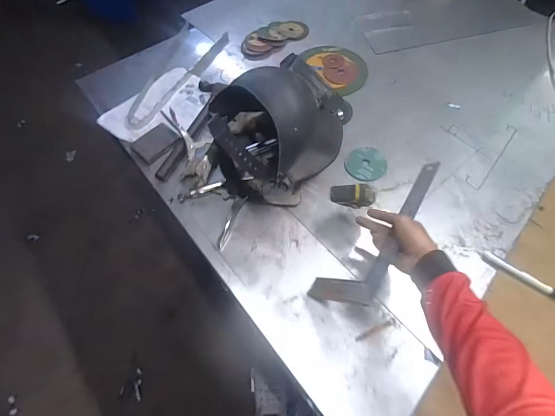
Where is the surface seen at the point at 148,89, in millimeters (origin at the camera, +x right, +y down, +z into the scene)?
(-338, -312, 888)

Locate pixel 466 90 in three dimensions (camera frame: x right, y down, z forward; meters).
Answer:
(0.493, -0.306, 0.862)

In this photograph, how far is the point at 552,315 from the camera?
1.878 ft

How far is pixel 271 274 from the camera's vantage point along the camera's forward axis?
0.656 meters

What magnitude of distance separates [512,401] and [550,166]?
25.24 inches

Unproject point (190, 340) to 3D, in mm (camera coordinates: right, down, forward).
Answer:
(-339, 514, 1391)

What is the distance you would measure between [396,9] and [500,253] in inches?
33.11

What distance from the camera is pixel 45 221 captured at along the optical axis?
1741 mm

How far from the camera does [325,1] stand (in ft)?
3.652

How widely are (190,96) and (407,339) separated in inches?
29.44

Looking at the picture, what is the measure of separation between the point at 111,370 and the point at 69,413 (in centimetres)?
19.1

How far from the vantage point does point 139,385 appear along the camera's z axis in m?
1.318

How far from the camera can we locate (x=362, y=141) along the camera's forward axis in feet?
2.664

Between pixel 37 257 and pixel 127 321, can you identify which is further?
pixel 37 257

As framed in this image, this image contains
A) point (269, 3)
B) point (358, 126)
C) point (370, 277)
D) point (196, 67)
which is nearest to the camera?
point (370, 277)

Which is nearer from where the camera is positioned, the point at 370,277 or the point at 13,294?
the point at 370,277

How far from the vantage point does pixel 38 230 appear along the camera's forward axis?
1715 mm

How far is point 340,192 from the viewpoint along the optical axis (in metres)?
0.620

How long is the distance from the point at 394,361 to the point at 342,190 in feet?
0.966

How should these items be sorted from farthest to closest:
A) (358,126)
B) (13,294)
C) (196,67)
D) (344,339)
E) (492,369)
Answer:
(13,294) > (196,67) > (358,126) > (344,339) > (492,369)

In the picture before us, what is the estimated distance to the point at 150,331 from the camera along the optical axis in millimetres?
1383

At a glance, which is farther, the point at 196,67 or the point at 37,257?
the point at 37,257

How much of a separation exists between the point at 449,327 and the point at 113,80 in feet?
3.216
